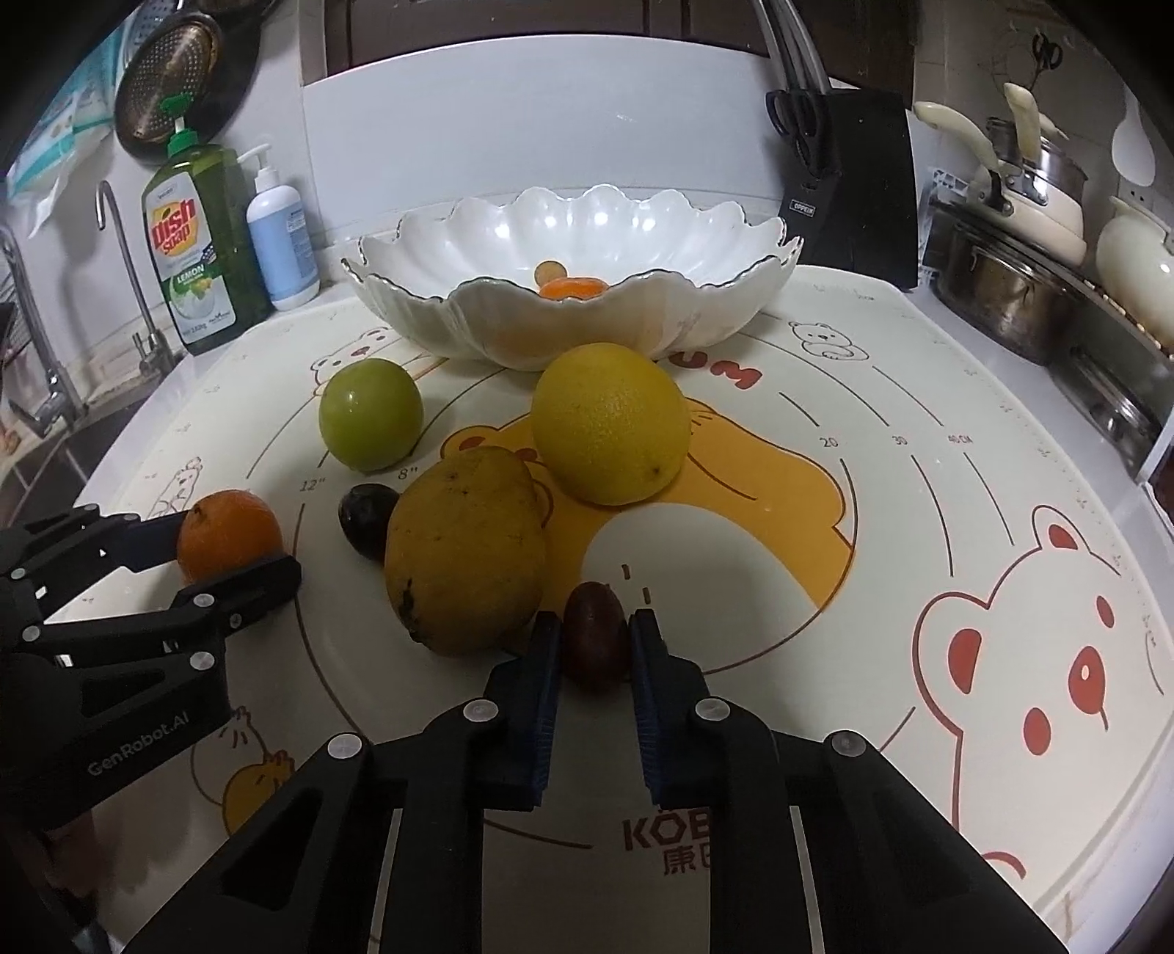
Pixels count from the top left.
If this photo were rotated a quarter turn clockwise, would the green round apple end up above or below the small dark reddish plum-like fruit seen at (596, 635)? Above.
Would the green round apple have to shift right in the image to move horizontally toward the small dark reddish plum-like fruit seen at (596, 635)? Yes.
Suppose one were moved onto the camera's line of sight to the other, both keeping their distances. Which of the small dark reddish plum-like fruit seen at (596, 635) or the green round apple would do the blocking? The small dark reddish plum-like fruit.
